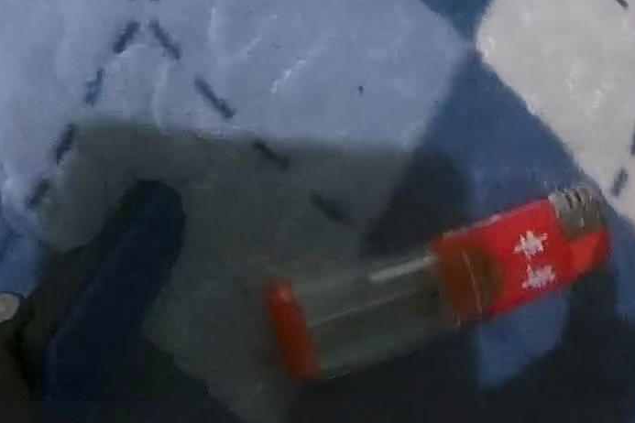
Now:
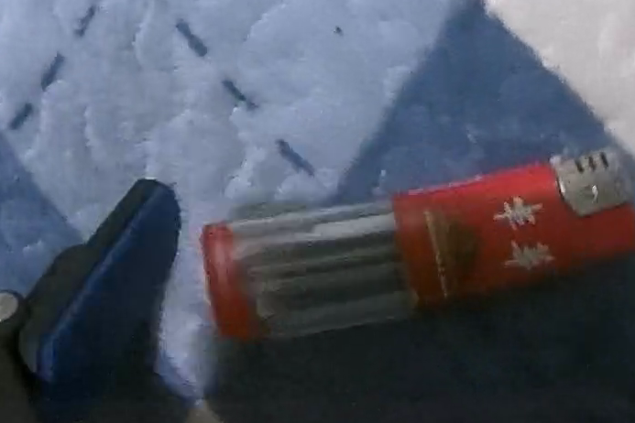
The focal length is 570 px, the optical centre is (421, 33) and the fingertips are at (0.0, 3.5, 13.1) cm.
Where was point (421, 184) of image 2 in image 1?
[448, 226]
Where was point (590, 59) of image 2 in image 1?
[563, 101]
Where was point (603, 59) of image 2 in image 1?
[572, 100]
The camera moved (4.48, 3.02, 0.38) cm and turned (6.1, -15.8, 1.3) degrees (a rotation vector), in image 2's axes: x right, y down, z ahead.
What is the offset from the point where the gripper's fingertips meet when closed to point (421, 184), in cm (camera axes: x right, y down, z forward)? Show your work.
Same point in image 1: (448, 226)
Lens distortion: small
Without the rotation = (448, 226) rotated by (-6.1, 15.8, -1.3) degrees = (623, 307)
Shift in x = 623 − 421 = 202 px
Pixels from centre = 623 − 421 = 202 px
Depth = (focal length × move right − pixels from centre × move ahead) / shift = (570 × 4.48 − 202 × 0.38) / 202 = (2553.6 − 76.76) / 202 = 2476.84 / 202 = 12.3 cm
Right of the camera = (x − centre x) × depth / focal length = (421 − 421) × 12.3 / 570 = 0.0 cm
Down from the camera = (y − centre y) × depth / focal length = (184 − 33) × 12.3 / 570 = 3.3 cm
Offset = (right, down, depth) − fingertips = (0.0, 3.3, 12.3) − (0.0, 3.5, 13.1) = (0.0, -0.2, -0.8) cm
Would closing now pinch that exact spot? yes
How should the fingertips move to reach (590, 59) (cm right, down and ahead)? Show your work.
Same point in image 1: (563, 101)
Lens distortion: small
Without the rotation = (563, 101) rotated by (-6.1, 15.8, -1.3) degrees = (755, 170)
Shift in x = 755 − 590 = 165 px
Pixels from centre = 755 − 421 = 334 px
Depth = (focal length × move right − pixels from centre × move ahead) / shift = (570 × 4.48 − 334 × 0.38) / 165 = (2553.6 − 126.92) / 165 = 2426.68 / 165 = 14.7 cm
Right of the camera = (x − centre x) × depth / focal length = (590 − 421) × 14.7 / 570 = 4.4 cm
Down from the camera = (y − centre y) × depth / focal length = (59 − 33) × 14.7 / 570 = 0.7 cm
Offset = (right, down, depth) − fingertips = (4.4, 0.7, 14.7) − (0.0, 3.5, 13.1) = (4.4, -2.8, 1.6) cm
Would closing now pinch that exact spot? no
